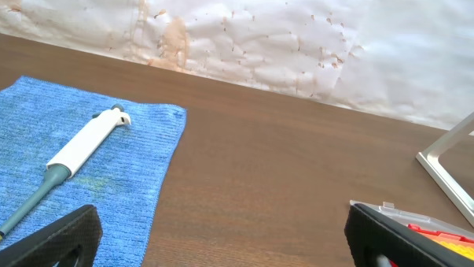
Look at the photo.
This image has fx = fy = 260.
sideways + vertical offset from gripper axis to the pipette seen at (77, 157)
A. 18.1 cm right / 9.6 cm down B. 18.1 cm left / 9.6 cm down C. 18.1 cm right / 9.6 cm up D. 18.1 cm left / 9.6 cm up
B.
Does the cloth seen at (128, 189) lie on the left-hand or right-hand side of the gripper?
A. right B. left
B.
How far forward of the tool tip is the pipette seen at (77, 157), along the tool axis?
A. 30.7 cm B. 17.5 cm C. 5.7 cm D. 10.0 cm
B.
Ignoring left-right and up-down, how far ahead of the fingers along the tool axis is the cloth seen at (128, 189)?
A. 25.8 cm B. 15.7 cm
B.
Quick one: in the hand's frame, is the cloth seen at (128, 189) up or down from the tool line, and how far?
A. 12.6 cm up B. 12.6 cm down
B.
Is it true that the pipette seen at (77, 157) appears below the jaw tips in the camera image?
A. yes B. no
B.
